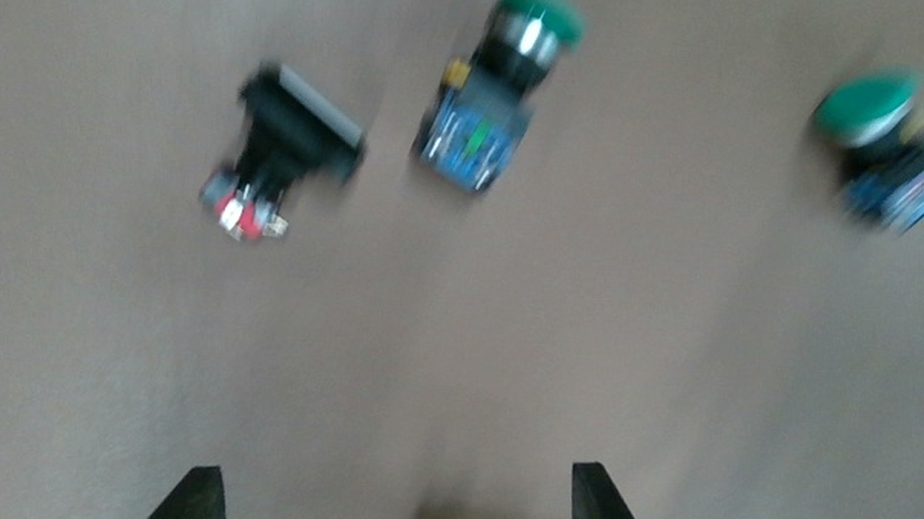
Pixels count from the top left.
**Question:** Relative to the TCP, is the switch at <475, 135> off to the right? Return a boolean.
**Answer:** true

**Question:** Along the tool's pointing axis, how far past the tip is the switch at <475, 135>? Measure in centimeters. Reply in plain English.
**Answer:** The gripper's remaining advance to be level with the switch at <475, 135> is 7.8 cm.

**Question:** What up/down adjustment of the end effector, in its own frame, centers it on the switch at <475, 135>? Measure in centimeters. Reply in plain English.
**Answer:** The TCP, moving up or down in the tool frame to center on the switch at <475, 135>, needs to go 10.0 cm up.

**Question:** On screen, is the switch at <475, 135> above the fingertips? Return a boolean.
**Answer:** True.

